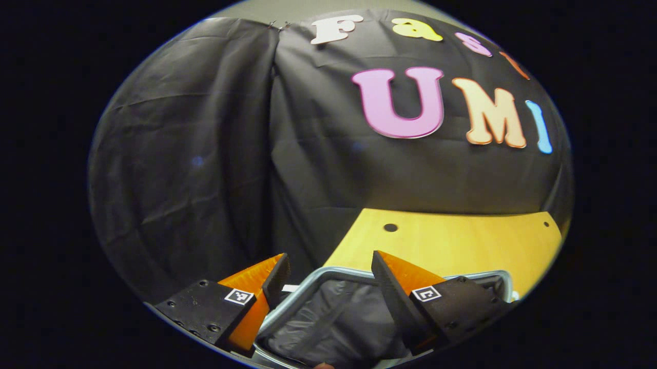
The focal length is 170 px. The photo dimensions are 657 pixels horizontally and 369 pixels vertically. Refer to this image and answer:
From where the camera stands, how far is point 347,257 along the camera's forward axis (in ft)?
1.415

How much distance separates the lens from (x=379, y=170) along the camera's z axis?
61.8cm

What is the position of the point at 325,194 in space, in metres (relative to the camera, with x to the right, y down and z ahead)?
(-0.009, 0.040, 0.750)

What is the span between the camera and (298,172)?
729 mm

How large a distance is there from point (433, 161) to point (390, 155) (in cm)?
16.6

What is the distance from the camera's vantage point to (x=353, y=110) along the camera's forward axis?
55.4 centimetres

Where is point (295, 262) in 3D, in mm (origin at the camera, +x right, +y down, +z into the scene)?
(-180, 477, 816)

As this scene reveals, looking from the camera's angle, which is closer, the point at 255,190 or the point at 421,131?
the point at 421,131

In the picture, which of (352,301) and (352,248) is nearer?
(352,301)

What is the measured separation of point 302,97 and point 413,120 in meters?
0.469

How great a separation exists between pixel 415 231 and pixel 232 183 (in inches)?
28.74

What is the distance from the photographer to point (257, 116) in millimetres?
624

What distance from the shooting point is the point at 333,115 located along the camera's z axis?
23.36 inches

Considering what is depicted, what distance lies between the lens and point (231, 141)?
0.562m

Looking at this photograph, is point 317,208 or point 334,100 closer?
point 334,100

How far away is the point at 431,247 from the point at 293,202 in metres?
0.630

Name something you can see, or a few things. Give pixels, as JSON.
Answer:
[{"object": "suitcase", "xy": [334, 317]}]

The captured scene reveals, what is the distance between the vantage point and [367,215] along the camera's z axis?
0.655 meters
